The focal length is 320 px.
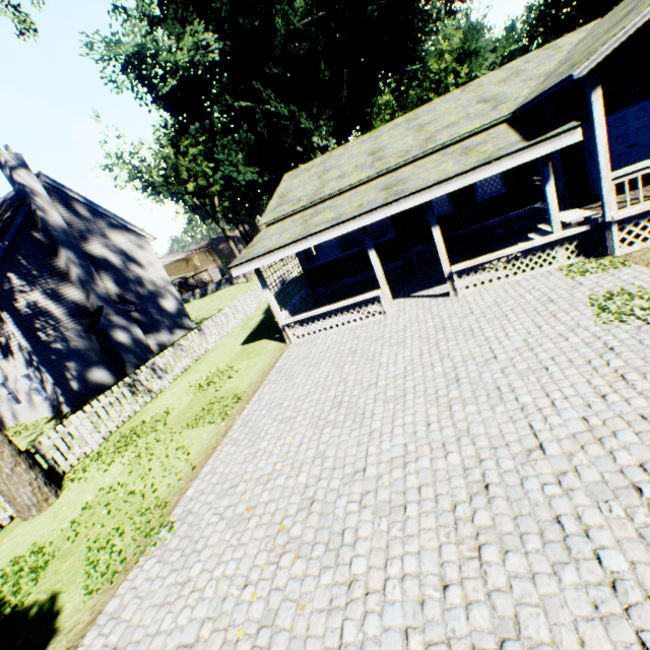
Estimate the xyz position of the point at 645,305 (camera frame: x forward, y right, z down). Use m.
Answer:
(6.23, 6.14, -0.38)

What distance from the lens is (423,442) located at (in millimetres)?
5238

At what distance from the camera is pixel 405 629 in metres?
3.14

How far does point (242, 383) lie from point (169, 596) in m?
6.41

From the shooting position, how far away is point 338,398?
7441 millimetres

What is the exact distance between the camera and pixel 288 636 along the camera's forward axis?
3471mm

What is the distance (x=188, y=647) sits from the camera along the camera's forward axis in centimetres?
376

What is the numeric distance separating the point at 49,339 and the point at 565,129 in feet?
69.6

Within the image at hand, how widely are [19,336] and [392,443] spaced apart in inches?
691

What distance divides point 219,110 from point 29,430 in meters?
32.5

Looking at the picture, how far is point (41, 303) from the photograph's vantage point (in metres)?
15.8

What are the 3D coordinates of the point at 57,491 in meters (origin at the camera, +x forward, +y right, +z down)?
(8.33, -6.86, 4.26)

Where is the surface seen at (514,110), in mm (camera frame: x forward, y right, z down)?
(10328, 6019, -6826)

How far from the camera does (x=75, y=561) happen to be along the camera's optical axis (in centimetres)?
587

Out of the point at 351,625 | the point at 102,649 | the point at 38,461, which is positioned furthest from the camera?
the point at 38,461

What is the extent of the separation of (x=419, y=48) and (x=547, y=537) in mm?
51931

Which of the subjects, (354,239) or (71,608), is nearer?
(71,608)

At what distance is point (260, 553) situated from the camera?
454cm

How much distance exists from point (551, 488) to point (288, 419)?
198 inches

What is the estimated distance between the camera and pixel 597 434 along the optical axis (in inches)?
166

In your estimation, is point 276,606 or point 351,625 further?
point 276,606

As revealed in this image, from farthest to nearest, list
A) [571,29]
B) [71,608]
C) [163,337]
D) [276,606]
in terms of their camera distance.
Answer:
1. [571,29]
2. [163,337]
3. [71,608]
4. [276,606]
